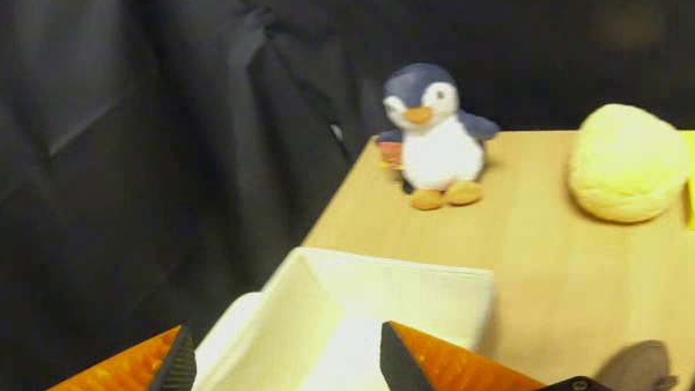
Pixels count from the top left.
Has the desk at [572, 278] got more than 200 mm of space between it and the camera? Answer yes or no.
Yes
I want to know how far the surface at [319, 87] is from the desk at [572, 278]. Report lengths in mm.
761 mm
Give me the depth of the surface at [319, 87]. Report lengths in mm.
922 mm
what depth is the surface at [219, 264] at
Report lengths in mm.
843 mm
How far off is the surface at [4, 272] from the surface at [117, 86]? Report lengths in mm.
490 mm
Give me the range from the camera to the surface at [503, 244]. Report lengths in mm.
476 mm
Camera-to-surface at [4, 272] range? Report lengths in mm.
472 mm
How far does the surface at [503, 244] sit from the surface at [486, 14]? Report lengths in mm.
454 mm
